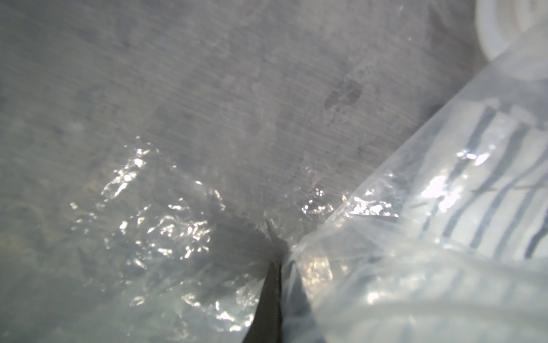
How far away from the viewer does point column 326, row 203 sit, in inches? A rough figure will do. 3 in.
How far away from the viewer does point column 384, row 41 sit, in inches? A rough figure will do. 3 in.
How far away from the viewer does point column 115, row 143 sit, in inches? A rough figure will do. 3 in.
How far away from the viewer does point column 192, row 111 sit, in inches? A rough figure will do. 3 in.
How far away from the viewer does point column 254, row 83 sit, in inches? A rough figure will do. 3 in.
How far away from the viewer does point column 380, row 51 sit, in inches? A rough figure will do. 3 in.
